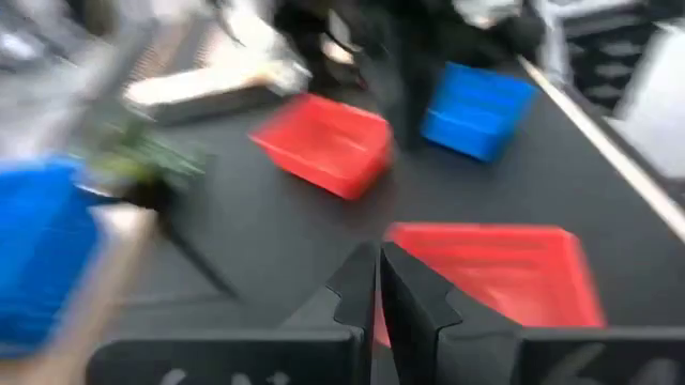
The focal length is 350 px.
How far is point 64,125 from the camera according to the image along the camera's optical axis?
2.426 m

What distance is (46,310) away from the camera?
0.197 metres

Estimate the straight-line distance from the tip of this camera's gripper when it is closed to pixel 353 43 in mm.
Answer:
160

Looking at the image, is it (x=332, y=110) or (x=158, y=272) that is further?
(x=332, y=110)

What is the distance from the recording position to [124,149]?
17.98 inches

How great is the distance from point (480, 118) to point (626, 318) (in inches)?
11.80

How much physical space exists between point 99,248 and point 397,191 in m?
0.308

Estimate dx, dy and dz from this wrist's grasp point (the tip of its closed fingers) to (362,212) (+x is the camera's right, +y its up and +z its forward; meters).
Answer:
(0.010, -0.001, 0.311)

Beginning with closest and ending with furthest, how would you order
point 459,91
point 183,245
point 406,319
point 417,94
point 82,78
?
point 406,319 → point 417,94 → point 183,245 → point 459,91 → point 82,78

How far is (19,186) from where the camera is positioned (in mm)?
228

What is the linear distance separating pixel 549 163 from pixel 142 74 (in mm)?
3121

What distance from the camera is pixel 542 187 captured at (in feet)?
1.307

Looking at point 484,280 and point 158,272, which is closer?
point 484,280

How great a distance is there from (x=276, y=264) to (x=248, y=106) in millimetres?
347

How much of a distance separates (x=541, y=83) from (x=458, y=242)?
1.146ft

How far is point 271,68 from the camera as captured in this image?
0.673 m

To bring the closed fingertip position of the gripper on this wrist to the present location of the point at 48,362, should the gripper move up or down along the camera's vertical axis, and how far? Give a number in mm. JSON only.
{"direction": "down", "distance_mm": 78}

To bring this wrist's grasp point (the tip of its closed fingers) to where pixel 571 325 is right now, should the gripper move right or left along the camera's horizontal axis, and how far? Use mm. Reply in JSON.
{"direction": "right", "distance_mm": 172}

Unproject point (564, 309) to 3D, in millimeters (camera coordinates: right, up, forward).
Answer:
(187, -97, 293)

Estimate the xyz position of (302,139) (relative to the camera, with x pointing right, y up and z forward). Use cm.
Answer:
(-6.4, 8.3, 51.5)

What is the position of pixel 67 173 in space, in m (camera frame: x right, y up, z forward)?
(-0.174, 0.014, 0.216)

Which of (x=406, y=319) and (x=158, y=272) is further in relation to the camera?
(x=158, y=272)

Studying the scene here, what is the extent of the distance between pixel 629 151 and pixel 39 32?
4.636 metres

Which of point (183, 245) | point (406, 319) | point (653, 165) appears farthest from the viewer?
point (653, 165)

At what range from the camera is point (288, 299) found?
0.362m

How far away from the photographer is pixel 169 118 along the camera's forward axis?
63.3 cm

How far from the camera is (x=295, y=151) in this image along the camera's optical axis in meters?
0.505
